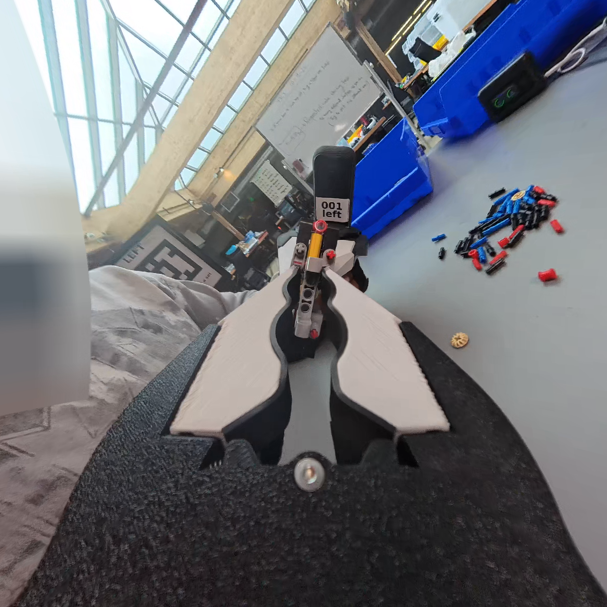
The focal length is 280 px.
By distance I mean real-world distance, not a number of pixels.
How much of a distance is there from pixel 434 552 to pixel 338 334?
6.2cm

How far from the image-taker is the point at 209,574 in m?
0.04

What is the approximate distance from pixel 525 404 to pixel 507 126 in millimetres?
460

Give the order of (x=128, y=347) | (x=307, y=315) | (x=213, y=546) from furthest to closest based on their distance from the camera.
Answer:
(x=128, y=347), (x=307, y=315), (x=213, y=546)

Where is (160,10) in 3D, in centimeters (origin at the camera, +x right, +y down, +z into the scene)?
(-244.9, -505.1, 471.3)

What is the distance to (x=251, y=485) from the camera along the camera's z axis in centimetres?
5.1

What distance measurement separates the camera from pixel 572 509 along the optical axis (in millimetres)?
109

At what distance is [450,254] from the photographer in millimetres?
295

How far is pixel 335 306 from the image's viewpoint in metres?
0.10

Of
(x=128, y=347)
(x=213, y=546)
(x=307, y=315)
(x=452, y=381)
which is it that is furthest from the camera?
(x=128, y=347)

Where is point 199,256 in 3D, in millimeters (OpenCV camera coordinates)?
(-358, -164, 967)

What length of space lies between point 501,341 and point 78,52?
710.5 cm

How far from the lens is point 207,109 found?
189.96 inches

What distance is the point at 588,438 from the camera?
118mm

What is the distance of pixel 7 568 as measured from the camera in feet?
0.56

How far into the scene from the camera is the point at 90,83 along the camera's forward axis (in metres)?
4.90

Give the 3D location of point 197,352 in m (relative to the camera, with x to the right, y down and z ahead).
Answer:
(-0.032, 0.015, 0.085)

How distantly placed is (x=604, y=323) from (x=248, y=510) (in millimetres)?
194

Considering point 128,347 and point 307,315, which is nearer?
point 307,315

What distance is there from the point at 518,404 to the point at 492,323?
66mm

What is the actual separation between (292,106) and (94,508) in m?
2.68

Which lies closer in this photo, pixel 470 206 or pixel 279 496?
pixel 279 496

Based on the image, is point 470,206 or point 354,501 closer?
point 354,501
